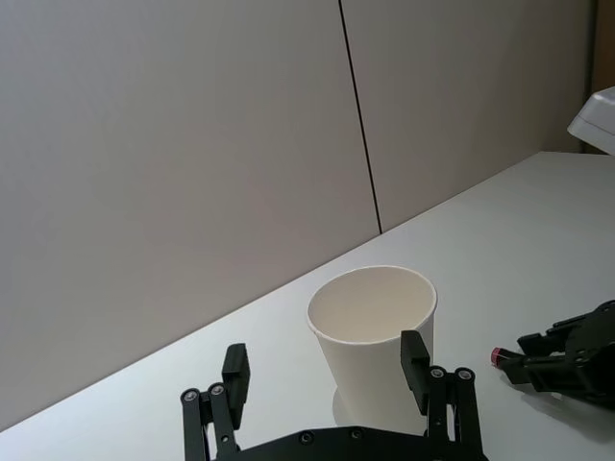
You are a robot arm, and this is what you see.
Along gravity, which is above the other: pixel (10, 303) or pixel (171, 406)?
pixel (10, 303)
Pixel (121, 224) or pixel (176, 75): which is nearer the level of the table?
pixel (121, 224)
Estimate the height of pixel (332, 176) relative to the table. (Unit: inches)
4.4
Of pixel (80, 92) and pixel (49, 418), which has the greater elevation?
pixel (80, 92)
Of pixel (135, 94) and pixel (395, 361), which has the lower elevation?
pixel (395, 361)
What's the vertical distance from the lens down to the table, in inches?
10.8
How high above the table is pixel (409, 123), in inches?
5.7
